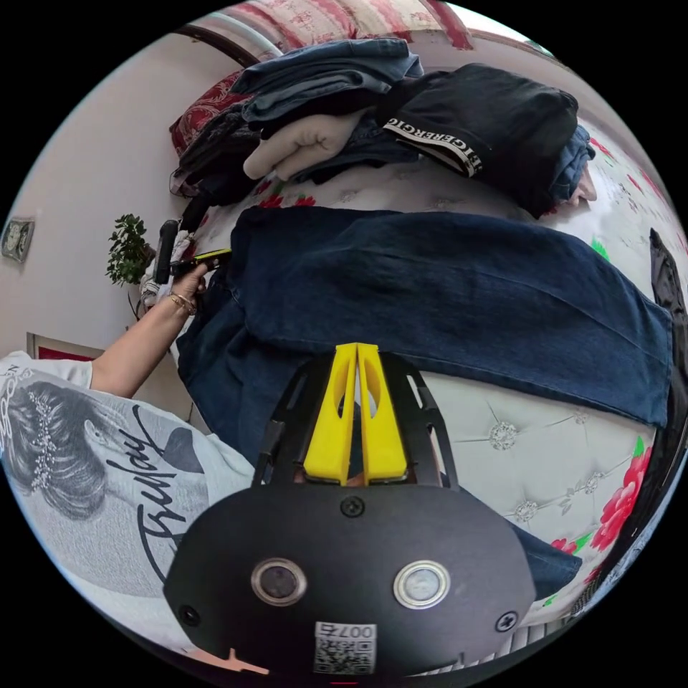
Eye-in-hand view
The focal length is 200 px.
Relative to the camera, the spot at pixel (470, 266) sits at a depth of 18 cm.
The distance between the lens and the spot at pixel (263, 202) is 45 cm.
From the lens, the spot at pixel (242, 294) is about 32 cm away.
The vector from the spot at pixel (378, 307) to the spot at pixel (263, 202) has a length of 51 cm.
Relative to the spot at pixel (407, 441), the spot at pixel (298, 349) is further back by 20 cm.
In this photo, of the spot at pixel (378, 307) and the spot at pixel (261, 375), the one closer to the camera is the spot at pixel (378, 307).
